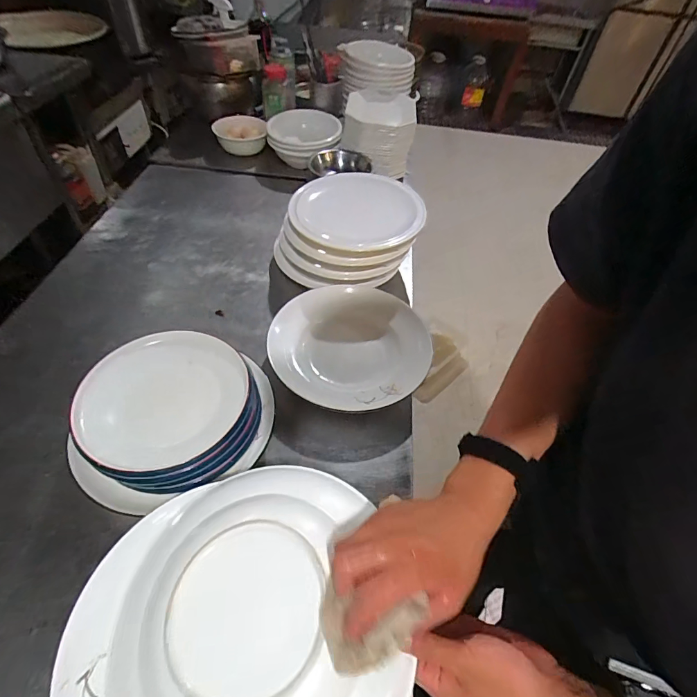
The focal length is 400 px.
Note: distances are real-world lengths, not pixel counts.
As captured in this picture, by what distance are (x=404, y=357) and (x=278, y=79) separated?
3.561 ft

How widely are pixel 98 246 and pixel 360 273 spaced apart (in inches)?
25.38

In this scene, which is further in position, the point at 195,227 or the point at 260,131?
the point at 260,131

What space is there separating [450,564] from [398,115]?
1388mm

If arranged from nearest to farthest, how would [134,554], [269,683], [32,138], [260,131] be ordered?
[269,683] < [134,554] < [260,131] < [32,138]

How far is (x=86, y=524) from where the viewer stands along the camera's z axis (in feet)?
1.88

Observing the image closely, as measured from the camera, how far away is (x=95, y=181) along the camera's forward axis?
2.07m

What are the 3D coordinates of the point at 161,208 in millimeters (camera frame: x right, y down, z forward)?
(-513, -386, 1091)

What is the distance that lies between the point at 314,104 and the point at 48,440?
120.3cm

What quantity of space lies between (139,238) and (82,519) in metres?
0.68

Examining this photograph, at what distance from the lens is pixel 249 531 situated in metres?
0.40

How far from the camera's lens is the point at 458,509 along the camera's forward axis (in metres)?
0.36

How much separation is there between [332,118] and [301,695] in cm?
142.6

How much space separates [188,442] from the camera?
0.54m

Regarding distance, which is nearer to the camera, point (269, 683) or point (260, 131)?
point (269, 683)

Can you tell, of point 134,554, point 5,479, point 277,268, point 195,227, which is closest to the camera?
point 134,554

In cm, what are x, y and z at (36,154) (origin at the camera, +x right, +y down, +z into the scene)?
(-140.4, -87.1, 178.5)

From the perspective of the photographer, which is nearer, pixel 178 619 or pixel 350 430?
pixel 178 619

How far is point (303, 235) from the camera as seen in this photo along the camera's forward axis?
81.5 centimetres

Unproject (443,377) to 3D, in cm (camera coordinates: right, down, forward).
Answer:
(42.7, 13.0, 179.2)

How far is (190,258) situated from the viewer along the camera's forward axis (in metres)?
0.96

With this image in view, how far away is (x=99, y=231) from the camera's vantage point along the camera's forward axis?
3.252 ft

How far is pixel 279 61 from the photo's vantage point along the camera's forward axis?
127.2 centimetres
